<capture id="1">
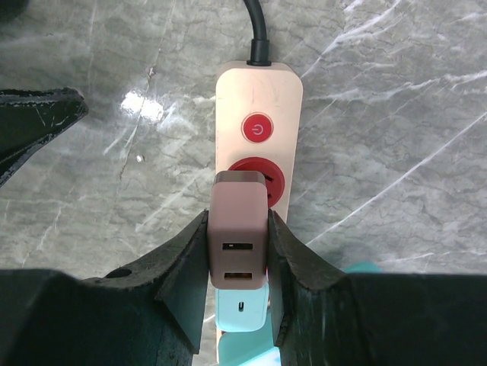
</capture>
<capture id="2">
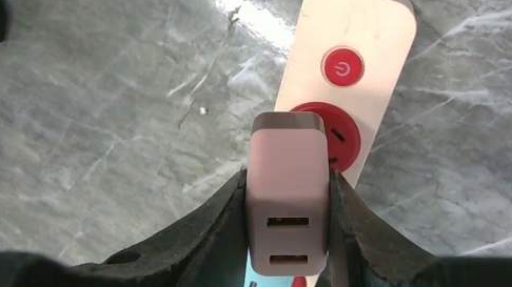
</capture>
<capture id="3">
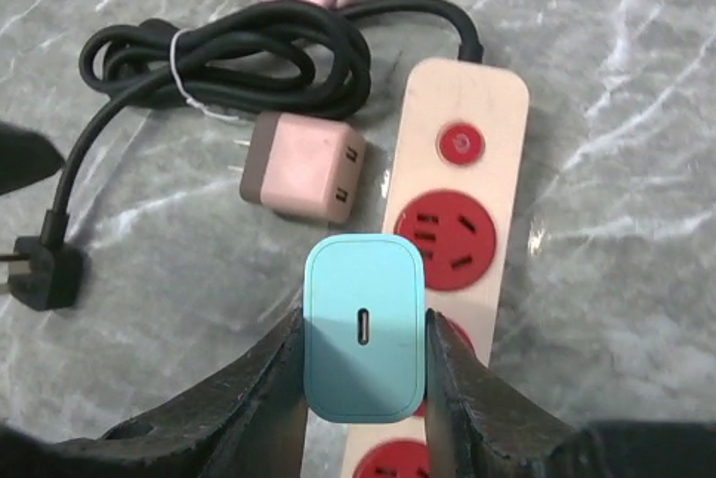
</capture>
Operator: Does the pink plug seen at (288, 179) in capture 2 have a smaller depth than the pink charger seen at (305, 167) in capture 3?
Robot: Yes
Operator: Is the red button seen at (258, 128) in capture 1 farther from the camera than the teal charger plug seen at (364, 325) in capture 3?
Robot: Yes
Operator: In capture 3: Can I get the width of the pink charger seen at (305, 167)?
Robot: Around 5 cm
